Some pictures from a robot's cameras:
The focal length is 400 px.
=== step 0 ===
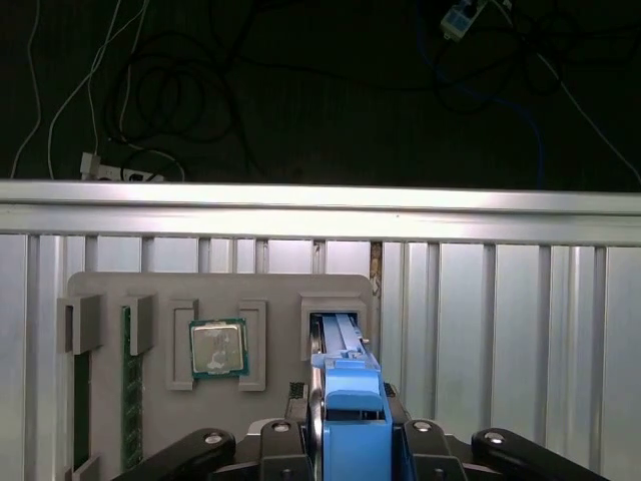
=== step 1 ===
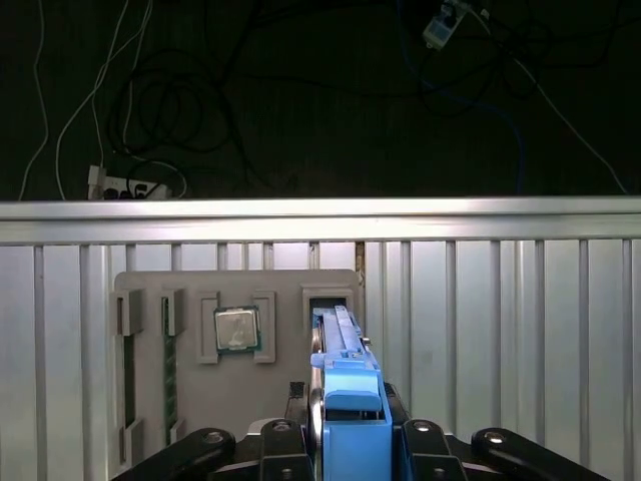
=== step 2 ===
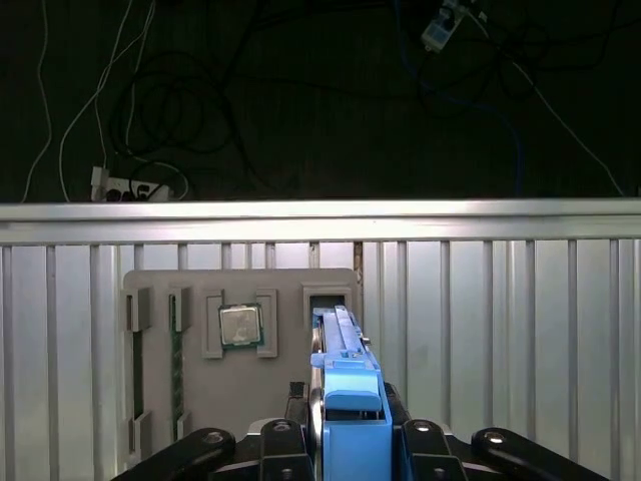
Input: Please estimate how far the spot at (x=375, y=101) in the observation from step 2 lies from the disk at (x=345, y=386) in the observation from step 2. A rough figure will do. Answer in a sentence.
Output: The distance from the spot at (x=375, y=101) in the observation from step 2 to the disk at (x=345, y=386) in the observation from step 2 is 119 centimetres.
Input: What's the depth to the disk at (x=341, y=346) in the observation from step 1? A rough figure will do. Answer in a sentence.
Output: The disk at (x=341, y=346) in the observation from step 1 sits 17 centimetres from the camera.
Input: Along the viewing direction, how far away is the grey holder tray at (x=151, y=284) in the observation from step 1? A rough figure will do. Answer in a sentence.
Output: The distance from the camera to the grey holder tray at (x=151, y=284) in the observation from step 1 comes out to 33 centimetres.
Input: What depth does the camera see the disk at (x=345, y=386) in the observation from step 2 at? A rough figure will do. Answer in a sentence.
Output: The distance from the camera to the disk at (x=345, y=386) in the observation from step 2 is 12 centimetres.
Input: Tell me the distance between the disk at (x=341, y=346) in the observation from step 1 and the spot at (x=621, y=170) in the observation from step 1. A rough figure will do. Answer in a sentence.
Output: Going straight from the disk at (x=341, y=346) in the observation from step 1 to the spot at (x=621, y=170) in the observation from step 1 covers 142 centimetres.
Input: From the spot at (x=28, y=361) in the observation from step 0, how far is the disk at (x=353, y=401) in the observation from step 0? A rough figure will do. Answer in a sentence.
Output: The vector from the spot at (x=28, y=361) in the observation from step 0 to the disk at (x=353, y=401) in the observation from step 0 has a length of 27 centimetres.
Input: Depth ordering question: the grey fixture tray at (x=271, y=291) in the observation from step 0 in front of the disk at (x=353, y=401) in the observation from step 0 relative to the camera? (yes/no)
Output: no
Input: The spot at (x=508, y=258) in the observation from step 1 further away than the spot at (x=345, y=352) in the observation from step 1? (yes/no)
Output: yes
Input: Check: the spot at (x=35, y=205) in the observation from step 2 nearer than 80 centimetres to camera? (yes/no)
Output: yes
